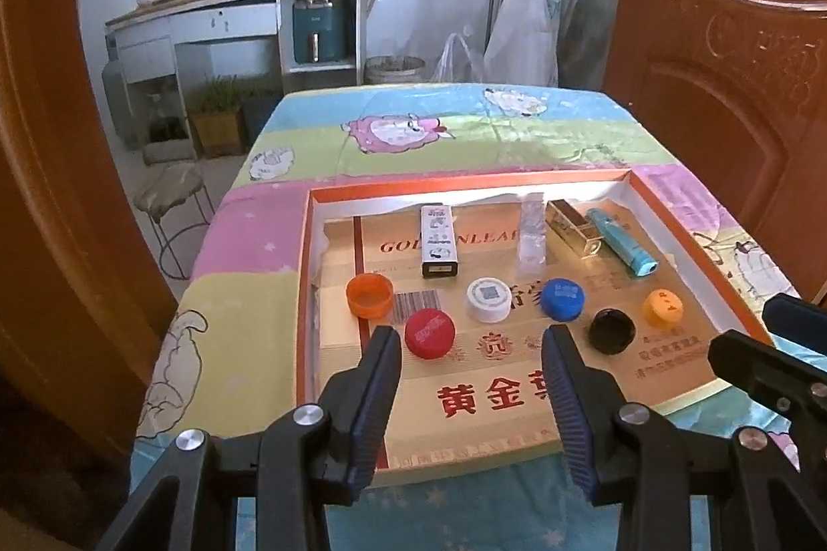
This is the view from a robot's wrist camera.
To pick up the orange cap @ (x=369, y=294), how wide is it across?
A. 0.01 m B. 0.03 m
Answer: B. 0.03 m
